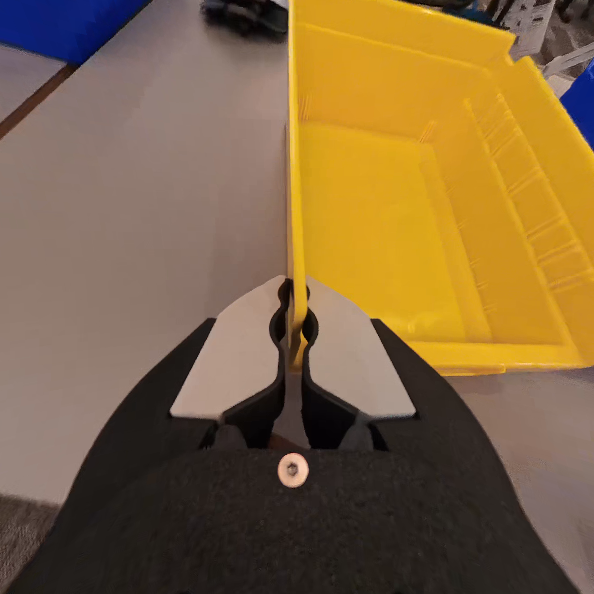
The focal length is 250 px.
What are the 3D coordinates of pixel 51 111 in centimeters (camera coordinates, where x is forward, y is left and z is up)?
(23.4, 23.1, 17.4)

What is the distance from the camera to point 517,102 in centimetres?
21.9

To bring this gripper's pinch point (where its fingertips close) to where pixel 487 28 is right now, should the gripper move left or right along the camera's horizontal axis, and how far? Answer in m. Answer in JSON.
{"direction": "right", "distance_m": 0.169}

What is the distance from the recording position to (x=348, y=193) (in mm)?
257

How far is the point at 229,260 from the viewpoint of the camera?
21.0 cm

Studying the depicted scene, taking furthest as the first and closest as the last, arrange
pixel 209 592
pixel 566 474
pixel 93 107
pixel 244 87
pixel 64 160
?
1. pixel 244 87
2. pixel 93 107
3. pixel 64 160
4. pixel 566 474
5. pixel 209 592

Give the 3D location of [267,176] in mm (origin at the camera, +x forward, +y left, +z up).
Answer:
(249, 29, 121)

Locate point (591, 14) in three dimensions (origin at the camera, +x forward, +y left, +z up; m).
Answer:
(2.869, -3.385, 3.257)

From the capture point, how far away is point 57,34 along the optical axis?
249 millimetres

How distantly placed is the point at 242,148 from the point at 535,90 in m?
0.26

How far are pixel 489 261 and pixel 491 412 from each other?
0.426 ft

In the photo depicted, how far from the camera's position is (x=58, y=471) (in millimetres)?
141

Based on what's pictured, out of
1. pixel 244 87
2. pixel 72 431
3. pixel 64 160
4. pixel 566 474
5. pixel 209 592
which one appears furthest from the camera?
pixel 244 87

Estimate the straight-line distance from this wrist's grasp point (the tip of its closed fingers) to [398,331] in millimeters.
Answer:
116

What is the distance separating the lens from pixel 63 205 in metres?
0.20

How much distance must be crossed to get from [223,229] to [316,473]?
0.21 metres

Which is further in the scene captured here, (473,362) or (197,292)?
(197,292)

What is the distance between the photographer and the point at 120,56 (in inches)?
10.92

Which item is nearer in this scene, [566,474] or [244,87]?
[566,474]

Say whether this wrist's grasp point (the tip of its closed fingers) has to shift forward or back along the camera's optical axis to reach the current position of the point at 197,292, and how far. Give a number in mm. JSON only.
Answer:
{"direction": "forward", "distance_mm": 52}

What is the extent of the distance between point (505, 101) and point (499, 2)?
2.40m

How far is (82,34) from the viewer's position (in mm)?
261

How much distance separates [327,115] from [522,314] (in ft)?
0.90

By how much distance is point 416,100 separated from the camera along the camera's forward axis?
27.0cm

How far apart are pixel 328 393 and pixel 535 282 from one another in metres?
0.22

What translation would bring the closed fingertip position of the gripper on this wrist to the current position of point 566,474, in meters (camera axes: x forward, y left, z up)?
(0.047, -0.207, -0.145)

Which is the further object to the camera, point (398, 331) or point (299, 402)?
point (398, 331)
